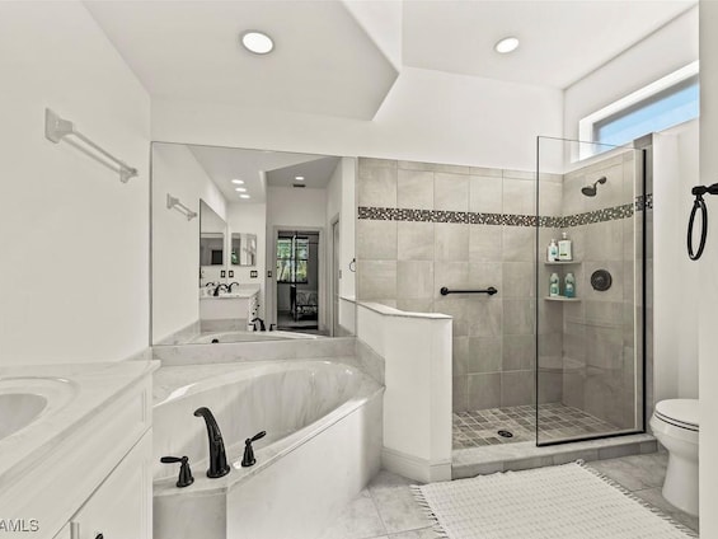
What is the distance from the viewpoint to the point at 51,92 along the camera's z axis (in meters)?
1.34

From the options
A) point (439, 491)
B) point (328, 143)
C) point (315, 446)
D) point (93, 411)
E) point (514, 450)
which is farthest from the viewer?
point (328, 143)

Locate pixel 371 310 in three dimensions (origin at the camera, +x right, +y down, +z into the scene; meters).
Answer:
(0.08, 0.26, 2.31)

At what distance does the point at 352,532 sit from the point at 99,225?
5.80ft

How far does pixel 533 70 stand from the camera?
2871 millimetres

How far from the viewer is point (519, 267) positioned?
303 centimetres

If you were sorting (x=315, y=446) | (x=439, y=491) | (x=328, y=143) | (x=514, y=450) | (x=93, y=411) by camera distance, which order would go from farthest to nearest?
(x=328, y=143)
(x=514, y=450)
(x=439, y=491)
(x=315, y=446)
(x=93, y=411)

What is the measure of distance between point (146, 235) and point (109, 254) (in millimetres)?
493

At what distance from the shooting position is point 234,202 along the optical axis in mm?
2614

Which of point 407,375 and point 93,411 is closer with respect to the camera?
point 93,411

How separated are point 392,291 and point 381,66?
1.49 meters

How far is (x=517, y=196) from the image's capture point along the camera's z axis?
304cm

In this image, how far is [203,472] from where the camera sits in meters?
1.28

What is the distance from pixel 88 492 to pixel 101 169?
1514 mm

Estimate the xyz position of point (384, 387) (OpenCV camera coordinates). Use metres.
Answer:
(0.14, 0.66, 2.06)

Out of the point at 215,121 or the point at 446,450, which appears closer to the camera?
the point at 446,450

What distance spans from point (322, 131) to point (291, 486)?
2.18 m

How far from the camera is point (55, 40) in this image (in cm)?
137

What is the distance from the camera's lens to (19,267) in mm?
1196

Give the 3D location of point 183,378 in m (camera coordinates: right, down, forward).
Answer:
(-1.03, 0.64, 2.17)

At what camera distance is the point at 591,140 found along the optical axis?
120 inches

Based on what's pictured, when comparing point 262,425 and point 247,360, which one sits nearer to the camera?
point 262,425

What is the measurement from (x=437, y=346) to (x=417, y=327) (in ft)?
0.46
